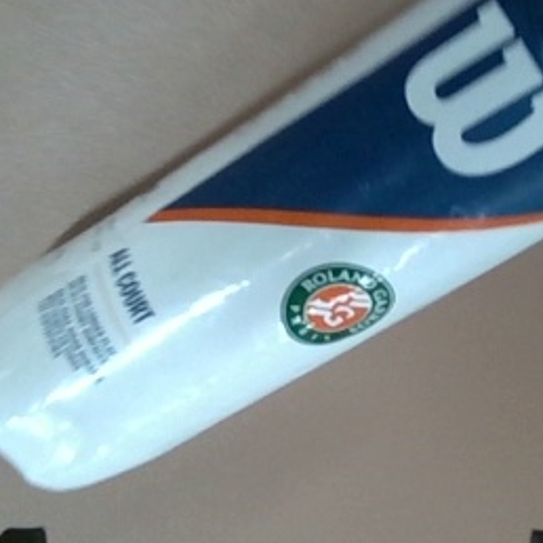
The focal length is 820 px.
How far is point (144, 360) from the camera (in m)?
0.225
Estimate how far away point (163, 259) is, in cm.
21.9
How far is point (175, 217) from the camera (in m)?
0.220
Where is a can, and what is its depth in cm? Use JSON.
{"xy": [451, 144], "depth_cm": 19.5}
